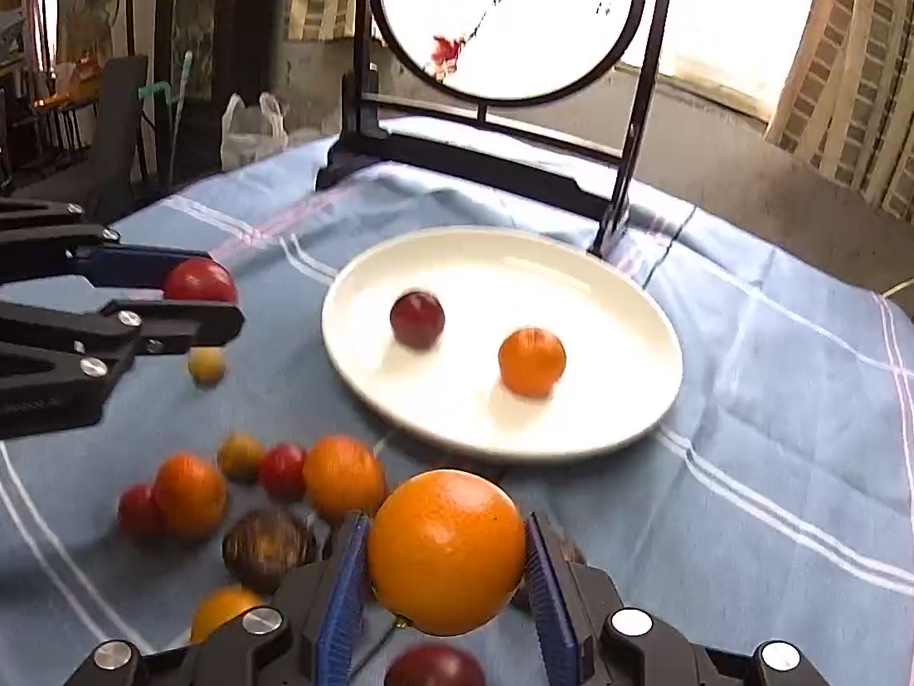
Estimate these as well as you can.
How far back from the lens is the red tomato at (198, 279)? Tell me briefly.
Around 17.0 centimetres.
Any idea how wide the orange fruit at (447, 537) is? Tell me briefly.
About 3.6 centimetres across.
